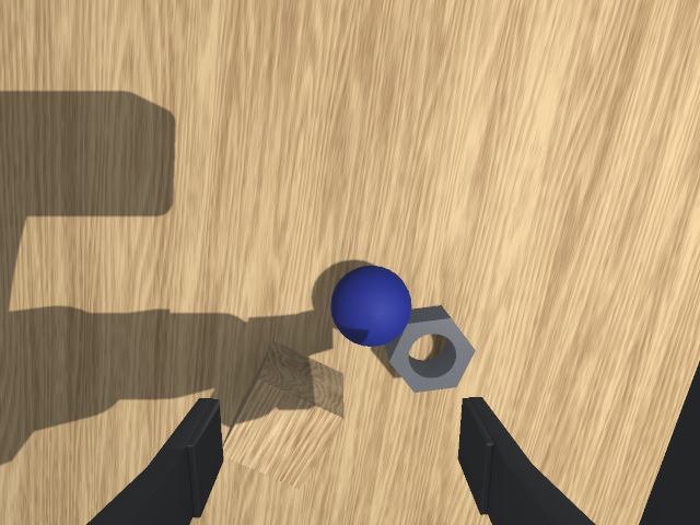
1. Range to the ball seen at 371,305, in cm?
It's about 18.1 cm away.
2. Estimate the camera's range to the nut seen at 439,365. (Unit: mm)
Estimated at 220 mm.
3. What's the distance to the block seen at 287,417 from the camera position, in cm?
Maybe 18.7 cm.
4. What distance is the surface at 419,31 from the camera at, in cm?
Approximately 19.3 cm.
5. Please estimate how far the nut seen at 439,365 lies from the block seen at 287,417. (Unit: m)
Approximately 0.085 m.
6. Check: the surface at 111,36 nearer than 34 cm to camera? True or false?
true
